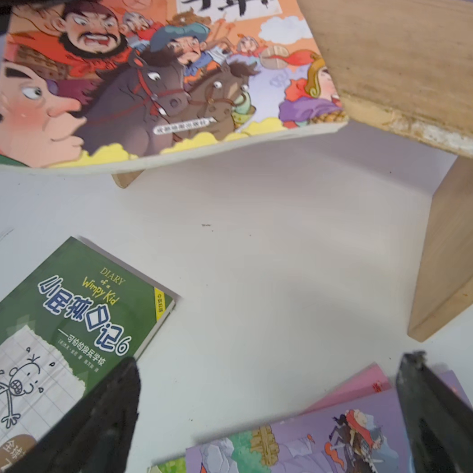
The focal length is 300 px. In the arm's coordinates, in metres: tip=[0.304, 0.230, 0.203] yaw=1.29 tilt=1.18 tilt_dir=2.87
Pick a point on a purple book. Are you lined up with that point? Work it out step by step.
Purple book: at (346, 440)
Where the gripper would land if lowered vertically: (267, 439)
Gap right in the image ≈ 0.061 m
Gap up in the image ≈ 0.000 m
Image right, in the arm's axes = (cos(yaw), sin(yaw)) = (cos(1.29), sin(1.29)) = (0.277, 0.961)
Image up, in the arm's axes = (-sin(yaw), cos(yaw)) = (-0.961, 0.277)
Move = gap right × image right + gap up × image up = 0.061 × (0.277, 0.961) + 0.000 × (-0.961, 0.277) = (0.017, 0.059) m
Target = tip + move = (0.304, 0.230) + (0.017, 0.059) = (0.321, 0.289) m
Length of the move = √(0.017² + 0.059²) = 0.061 m
Lined up (within 0.02 m)? 0.061 ≥ 0.02, so no
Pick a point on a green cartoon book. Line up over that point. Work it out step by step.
Green cartoon book: at (81, 316)
Where the gripper would land if lowered vertically: (267, 439)
Gap right in the image ≈ -0.178 m
Gap up in the image ≈ 0.086 m
Image right, in the arm's axes = (cos(yaw), sin(yaw)) = (cos(1.29), sin(1.29)) = (0.277, 0.961)
Image up, in the arm's axes = (-sin(yaw), cos(yaw)) = (-0.961, 0.277)
Move = gap right × image right + gap up × image up = -0.178 × (0.277, 0.961) + 0.086 × (-0.961, 0.277) = (-0.132, -0.147) m
Target = tip + move = (0.304, 0.230) + (-0.132, -0.147) = (0.172, 0.083) m
Length of the move = √((-0.132)² + (-0.147)²) = 0.198 m
Lined up already (within 0.02 m)? 0.198 ≥ 0.02, so no
